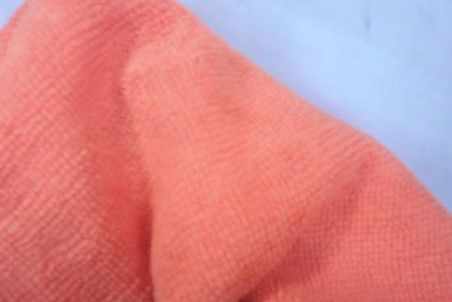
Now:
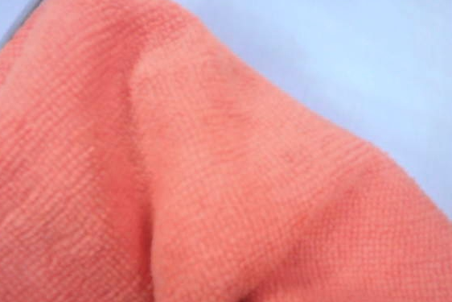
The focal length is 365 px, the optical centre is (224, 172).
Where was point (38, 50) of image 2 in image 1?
moved
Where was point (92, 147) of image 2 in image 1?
moved
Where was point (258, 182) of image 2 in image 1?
moved
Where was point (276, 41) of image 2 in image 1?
out of view
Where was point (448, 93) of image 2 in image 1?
out of view
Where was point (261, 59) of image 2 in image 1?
out of view
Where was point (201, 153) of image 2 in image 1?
moved
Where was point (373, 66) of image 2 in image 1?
out of view
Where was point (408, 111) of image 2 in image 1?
out of view
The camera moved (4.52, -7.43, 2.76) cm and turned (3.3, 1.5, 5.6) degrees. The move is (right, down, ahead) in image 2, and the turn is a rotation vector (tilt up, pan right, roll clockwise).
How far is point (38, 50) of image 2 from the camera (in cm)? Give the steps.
In image 1: it moved, so can't triangulate
Estimated depth: about 9.5 cm
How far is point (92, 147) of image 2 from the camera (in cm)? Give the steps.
In image 1: it moved, so can't triangulate
Estimated depth: about 9.6 cm
